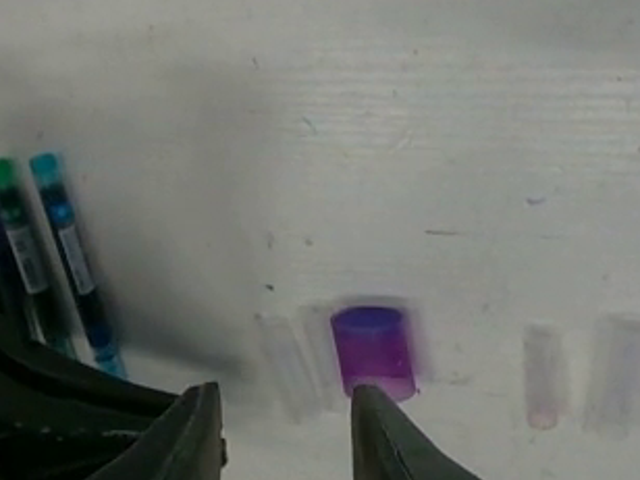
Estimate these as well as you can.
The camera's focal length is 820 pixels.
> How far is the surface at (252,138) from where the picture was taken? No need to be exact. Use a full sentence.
Looking through the camera, the surface at (252,138) is about 28 centimetres away.
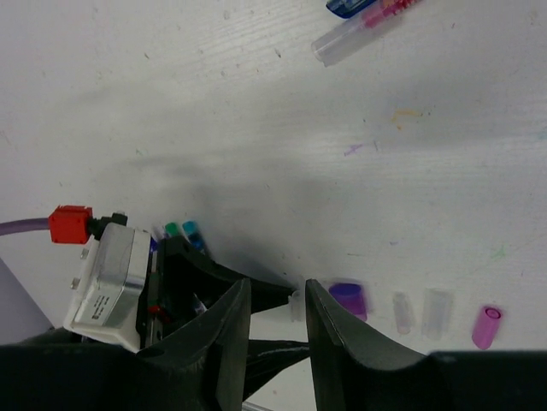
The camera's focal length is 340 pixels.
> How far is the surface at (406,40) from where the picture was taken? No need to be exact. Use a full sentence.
Looking through the camera, the surface at (406,40) is about 17 centimetres away.
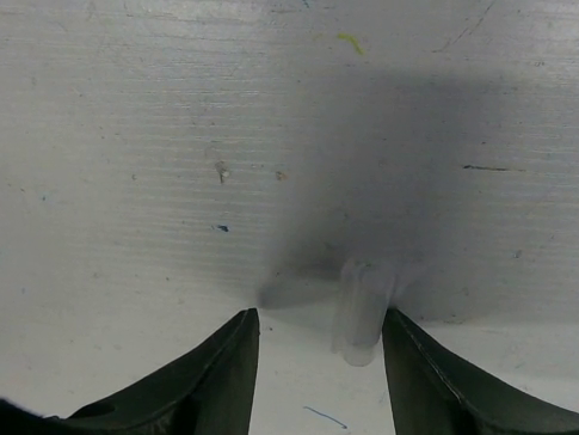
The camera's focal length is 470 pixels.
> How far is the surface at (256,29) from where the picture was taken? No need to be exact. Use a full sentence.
Looking through the camera, the surface at (256,29) is about 9 centimetres away.
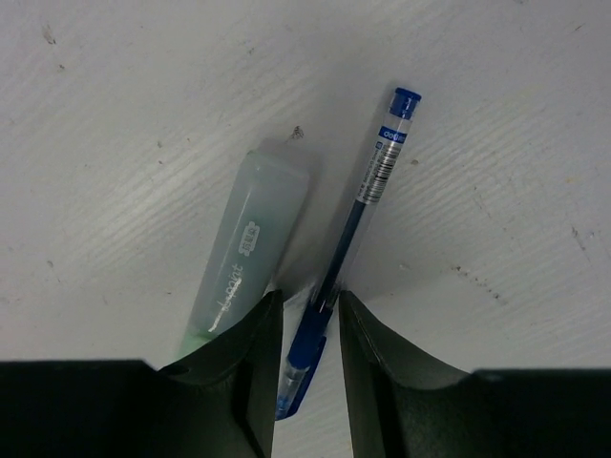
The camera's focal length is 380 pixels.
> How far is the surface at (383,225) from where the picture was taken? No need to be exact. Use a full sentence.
Looking through the camera, the surface at (383,225) is about 14 centimetres away.
